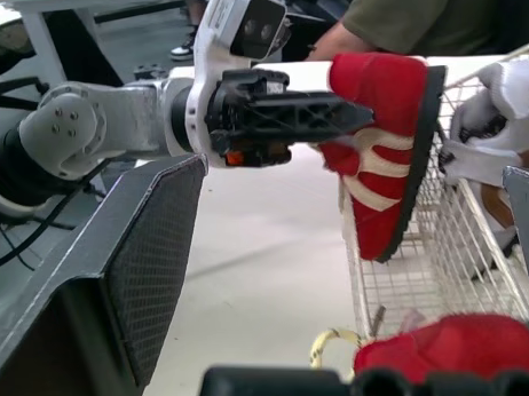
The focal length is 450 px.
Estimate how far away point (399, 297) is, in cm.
34.0
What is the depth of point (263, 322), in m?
0.33
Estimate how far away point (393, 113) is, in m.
0.26
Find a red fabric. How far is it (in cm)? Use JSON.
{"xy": [484, 346], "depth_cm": 13.5}
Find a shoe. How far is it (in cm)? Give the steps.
Position in the image: (380, 163)
Endpoints: (319, 147), (426, 165)
Size in pixels = √((426 - 319)² + (165 - 147)²) = 109 px
True size ≈ 6.7 cm
Depth = focal length × true size / size in pixels = 450 × 6.7 / 109 = 27.7 cm
